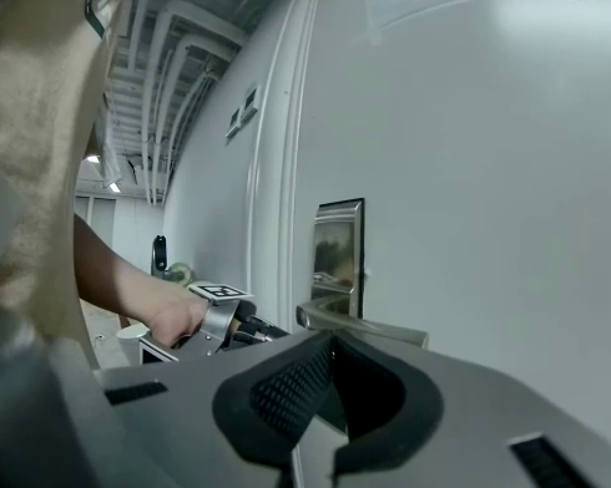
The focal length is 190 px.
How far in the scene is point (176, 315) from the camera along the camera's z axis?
0.521 feet

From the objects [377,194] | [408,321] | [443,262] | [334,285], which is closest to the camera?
[443,262]

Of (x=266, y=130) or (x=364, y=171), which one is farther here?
(x=266, y=130)

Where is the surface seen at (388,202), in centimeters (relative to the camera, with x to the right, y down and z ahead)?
(8.5, -4.3, 17.9)

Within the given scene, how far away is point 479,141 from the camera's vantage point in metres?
0.108

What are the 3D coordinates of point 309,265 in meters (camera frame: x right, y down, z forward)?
(0.006, 0.031, 0.267)

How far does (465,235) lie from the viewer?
0.405 feet

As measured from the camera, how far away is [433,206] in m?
0.144

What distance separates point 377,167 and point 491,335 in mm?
200

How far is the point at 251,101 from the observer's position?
44.5 cm

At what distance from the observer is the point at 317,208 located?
25.8 centimetres

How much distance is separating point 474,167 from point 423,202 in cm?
5.6

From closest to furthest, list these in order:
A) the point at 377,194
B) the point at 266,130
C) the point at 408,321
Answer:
1. the point at 408,321
2. the point at 377,194
3. the point at 266,130

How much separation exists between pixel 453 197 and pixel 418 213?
3.5cm

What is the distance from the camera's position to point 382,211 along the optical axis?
0.185 meters

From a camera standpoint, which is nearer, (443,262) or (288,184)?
(443,262)

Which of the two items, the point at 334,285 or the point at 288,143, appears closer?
the point at 334,285

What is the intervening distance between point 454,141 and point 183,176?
192.4cm

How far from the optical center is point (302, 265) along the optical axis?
278 millimetres

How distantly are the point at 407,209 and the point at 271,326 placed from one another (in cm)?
19.0

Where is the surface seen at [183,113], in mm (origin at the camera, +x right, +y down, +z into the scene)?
(-1125, -1132, 1354)

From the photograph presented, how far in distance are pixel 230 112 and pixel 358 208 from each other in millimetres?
725

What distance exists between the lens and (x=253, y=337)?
0.601ft
